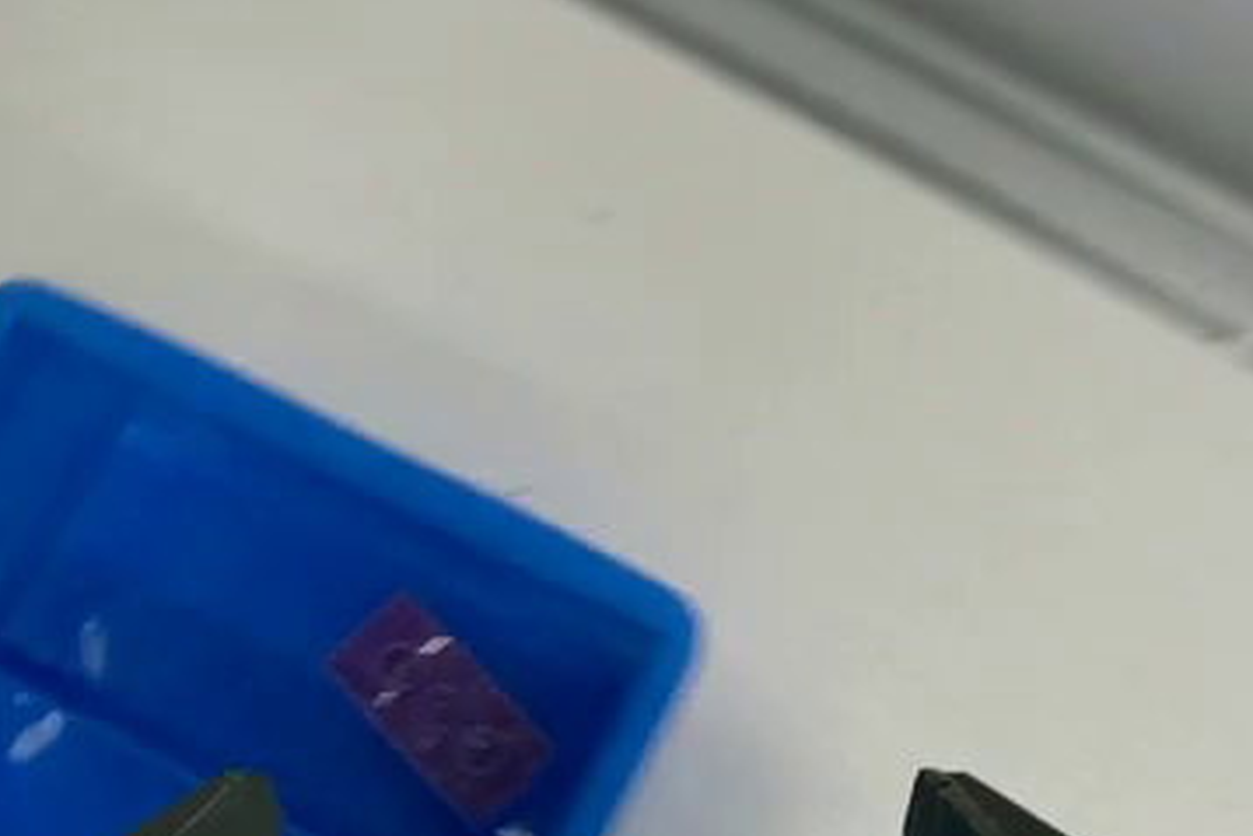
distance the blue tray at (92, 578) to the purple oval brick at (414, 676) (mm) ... 107
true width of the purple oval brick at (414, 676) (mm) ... 31
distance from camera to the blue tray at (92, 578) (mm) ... 405
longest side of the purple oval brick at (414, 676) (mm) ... 63
